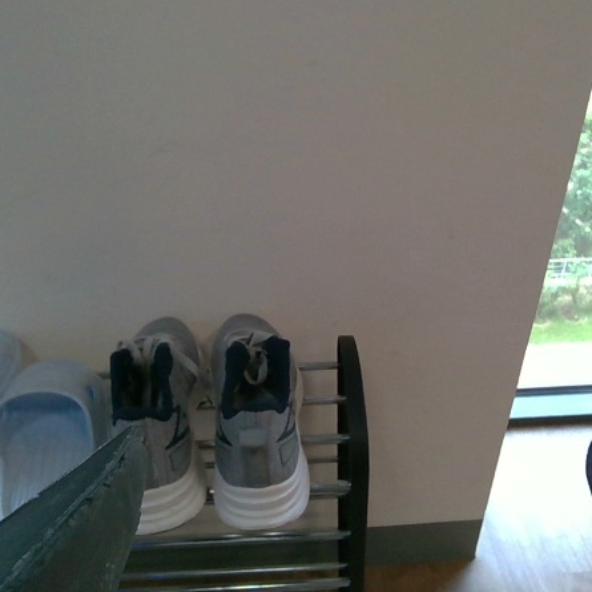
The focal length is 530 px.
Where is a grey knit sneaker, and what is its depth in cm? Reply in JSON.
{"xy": [261, 486], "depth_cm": 44.8}
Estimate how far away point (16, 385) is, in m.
0.49
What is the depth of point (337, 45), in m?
0.48
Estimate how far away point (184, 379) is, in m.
0.50
